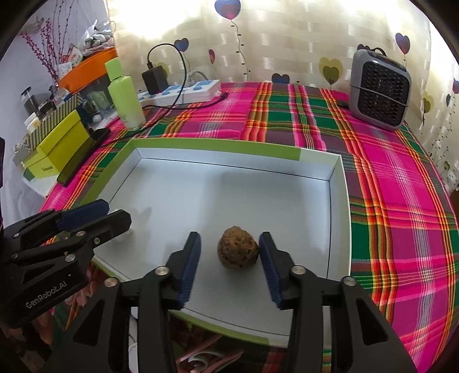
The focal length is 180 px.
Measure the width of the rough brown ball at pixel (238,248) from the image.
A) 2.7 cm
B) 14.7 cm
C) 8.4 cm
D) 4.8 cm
A
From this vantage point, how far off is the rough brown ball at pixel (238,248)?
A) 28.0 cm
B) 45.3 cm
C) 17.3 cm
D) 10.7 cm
D
